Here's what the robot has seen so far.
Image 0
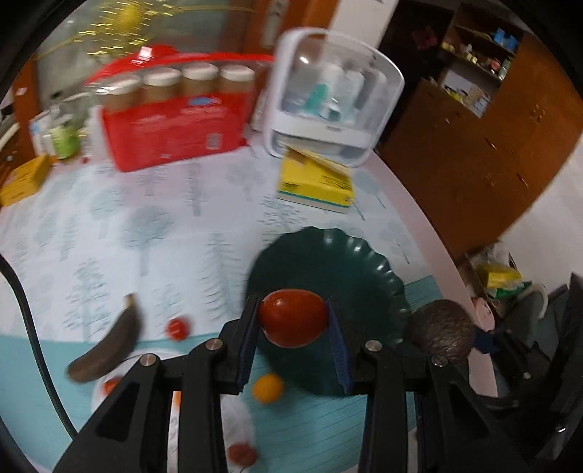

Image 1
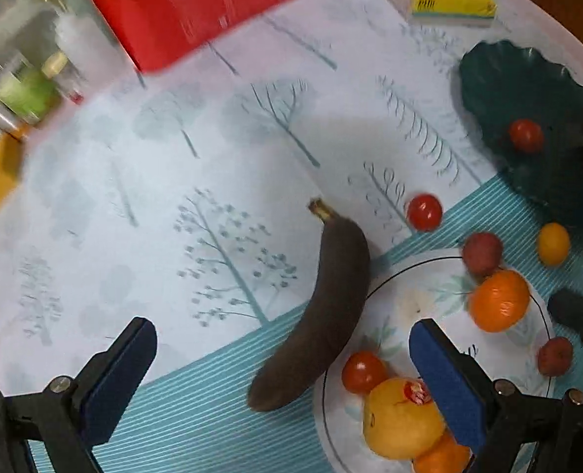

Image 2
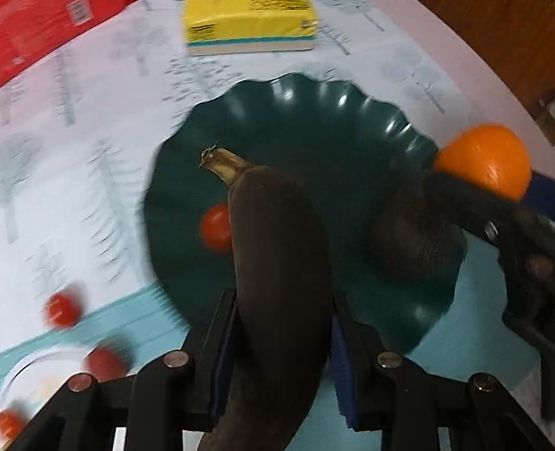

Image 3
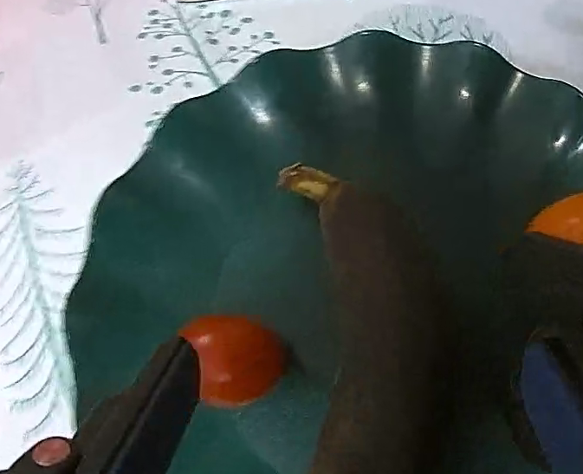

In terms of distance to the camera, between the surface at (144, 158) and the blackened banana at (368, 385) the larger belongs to the surface at (144, 158).
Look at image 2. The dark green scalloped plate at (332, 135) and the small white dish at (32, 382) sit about 32.0 cm from each other.
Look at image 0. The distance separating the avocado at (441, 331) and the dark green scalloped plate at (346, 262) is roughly 22.7 cm.
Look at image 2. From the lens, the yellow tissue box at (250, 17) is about 25.8 cm away.
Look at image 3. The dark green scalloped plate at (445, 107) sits 21.5 cm from the camera.
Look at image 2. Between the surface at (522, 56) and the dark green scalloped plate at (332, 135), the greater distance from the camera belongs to the surface at (522, 56).
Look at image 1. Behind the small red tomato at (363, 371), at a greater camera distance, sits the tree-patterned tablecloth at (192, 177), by 8.5 cm.
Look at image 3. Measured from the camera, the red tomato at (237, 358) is 16.7 cm away.
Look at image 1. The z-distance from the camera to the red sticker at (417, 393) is 14.4 cm.
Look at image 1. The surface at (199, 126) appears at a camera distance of 27.2 cm.
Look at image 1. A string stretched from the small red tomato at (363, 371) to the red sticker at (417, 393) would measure 3.7 cm.
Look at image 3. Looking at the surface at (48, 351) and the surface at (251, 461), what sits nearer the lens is the surface at (251, 461).
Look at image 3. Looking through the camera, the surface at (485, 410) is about 17.2 cm away.
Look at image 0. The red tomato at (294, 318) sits 10.3 cm from the camera.
